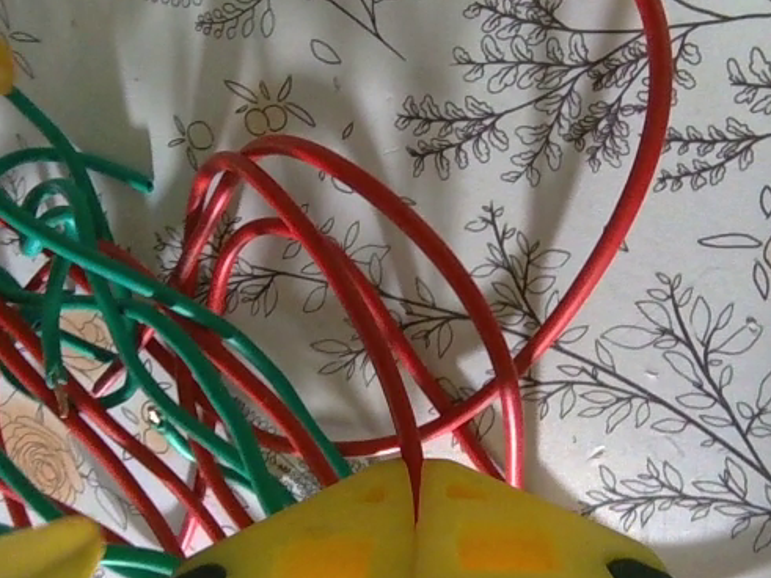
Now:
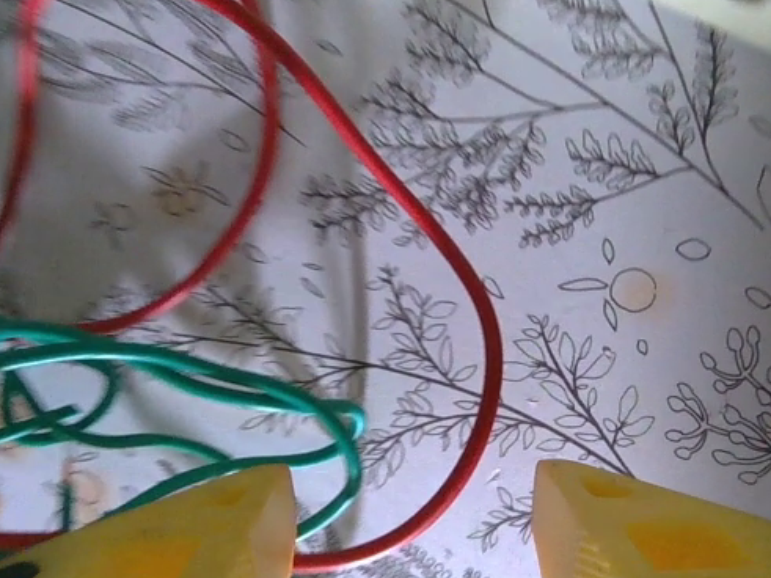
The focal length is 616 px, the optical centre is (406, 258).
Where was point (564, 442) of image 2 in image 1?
[685, 423]
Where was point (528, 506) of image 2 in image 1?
[633, 491]
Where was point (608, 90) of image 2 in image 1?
out of view
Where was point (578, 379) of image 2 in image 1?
[711, 353]
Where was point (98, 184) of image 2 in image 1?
[176, 98]
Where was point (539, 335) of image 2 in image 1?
[667, 297]
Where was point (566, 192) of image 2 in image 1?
[720, 126]
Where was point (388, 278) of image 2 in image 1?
[491, 219]
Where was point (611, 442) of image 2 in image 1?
[744, 430]
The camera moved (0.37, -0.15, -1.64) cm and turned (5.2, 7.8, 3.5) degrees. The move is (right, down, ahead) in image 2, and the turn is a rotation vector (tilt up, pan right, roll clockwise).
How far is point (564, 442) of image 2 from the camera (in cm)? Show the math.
Same point in image 1: (685, 423)
Lens distortion: small
Corrected for the turn = (685, 423) rotated by (-5.2, -7.8, -3.5) degrees = (606, 460)
Parallax in x = 606 - 564 = 42 px
Pixels from centre = 606 - 406 = 200 px
Depth = (focal length * move right - pixels from centre * move ahead) / parallax = (616 * 0.37 - 200 * (-1.64)) / 42 = (227.92 - (-328)) / 42 = 555.92 / 42 = 13.2 cm
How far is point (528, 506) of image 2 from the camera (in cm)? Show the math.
Same point in image 1: (633, 491)
Lens distortion: small
Corrected for the turn = (633, 491) rotated by (-5.2, -7.8, -3.5) degrees = (564, 534)
Parallax in x = 564 - 528 = 36 px
Pixels from centre = 564 - 406 = 158 px
Depth = (focal length * move right - pixels from centre * move ahead) / parallax = (616 * 0.37 - 158 * (-1.64)) / 36 = (227.92 - (-259.12)) / 36 = 487.04 / 36 = 13.5 cm
